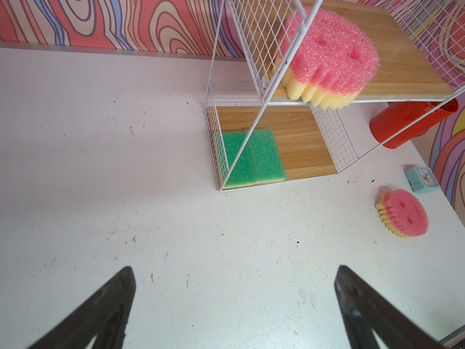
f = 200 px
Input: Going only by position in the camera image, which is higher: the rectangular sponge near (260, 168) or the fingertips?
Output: the rectangular sponge near (260, 168)
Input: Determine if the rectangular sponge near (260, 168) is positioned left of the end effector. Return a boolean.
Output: false
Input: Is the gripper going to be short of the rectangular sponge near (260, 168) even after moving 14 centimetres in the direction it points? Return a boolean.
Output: true
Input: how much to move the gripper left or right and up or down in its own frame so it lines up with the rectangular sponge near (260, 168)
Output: 5.4 centimetres right, then 10.8 centimetres down
